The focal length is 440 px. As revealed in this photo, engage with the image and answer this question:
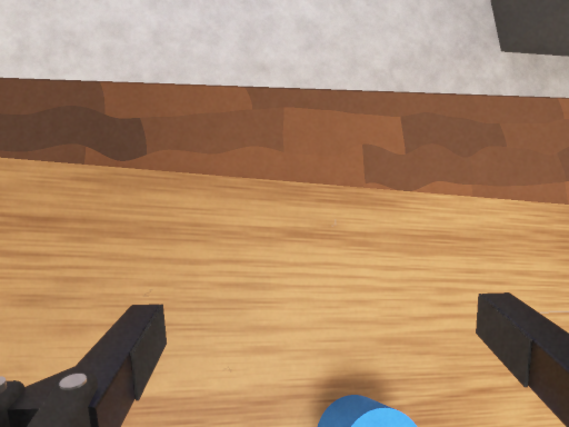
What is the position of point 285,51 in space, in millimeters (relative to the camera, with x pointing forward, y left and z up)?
(1308, -2, 478)

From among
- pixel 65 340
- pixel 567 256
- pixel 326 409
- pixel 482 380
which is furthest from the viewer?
pixel 567 256

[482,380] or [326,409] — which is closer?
[326,409]

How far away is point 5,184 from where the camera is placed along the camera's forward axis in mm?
203

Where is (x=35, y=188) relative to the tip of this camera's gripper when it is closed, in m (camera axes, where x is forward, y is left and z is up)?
(0.082, 0.126, 0.041)

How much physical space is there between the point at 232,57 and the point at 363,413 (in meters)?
1.203

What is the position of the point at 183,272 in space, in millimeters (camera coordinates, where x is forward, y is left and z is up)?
(216, 49, -29)

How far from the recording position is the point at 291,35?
1.326 m

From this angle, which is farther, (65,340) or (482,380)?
(482,380)

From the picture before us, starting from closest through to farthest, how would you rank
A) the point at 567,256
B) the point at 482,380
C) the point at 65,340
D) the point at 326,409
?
the point at 65,340 < the point at 326,409 < the point at 482,380 < the point at 567,256

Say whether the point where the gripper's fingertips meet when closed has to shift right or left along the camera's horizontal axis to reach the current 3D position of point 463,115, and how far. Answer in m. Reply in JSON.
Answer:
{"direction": "right", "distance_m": 0.104}

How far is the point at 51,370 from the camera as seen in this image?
7.59 inches

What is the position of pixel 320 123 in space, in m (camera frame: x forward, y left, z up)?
(0.254, -0.021, 0.051)

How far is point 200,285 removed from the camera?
217mm

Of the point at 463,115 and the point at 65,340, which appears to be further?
the point at 463,115

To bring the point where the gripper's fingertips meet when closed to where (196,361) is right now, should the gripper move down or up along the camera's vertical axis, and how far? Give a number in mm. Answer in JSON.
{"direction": "down", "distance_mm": 41}

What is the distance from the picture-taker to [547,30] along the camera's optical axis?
4.684 feet

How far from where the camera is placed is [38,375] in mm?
191

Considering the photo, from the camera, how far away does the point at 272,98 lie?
249mm

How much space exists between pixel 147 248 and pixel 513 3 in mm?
1666

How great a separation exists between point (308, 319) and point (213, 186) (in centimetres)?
8.4

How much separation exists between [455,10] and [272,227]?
1.582 m

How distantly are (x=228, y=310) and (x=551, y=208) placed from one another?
0.218 meters

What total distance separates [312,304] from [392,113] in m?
0.125

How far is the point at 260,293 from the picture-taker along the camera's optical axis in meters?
0.224

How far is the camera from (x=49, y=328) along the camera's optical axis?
0.642ft

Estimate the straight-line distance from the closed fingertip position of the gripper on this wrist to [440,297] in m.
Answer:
0.150
